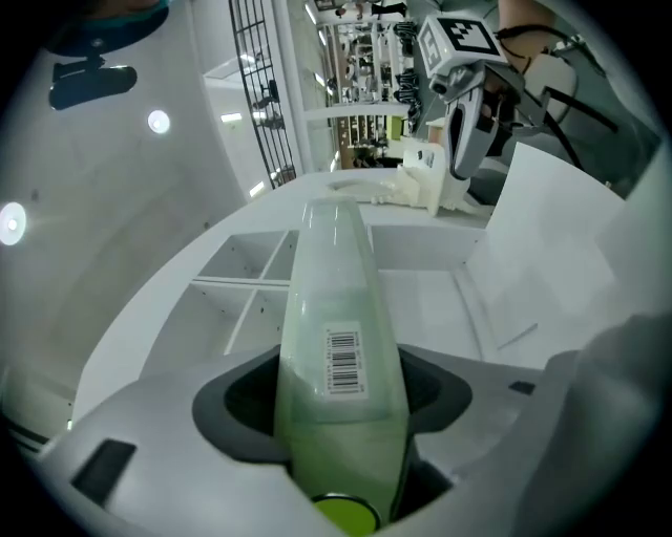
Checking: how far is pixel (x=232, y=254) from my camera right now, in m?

0.67

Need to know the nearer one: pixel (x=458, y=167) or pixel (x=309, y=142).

pixel (x=458, y=167)

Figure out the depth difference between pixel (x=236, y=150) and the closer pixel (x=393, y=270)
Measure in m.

3.52

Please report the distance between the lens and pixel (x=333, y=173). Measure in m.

1.99

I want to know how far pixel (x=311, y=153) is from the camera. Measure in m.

3.84

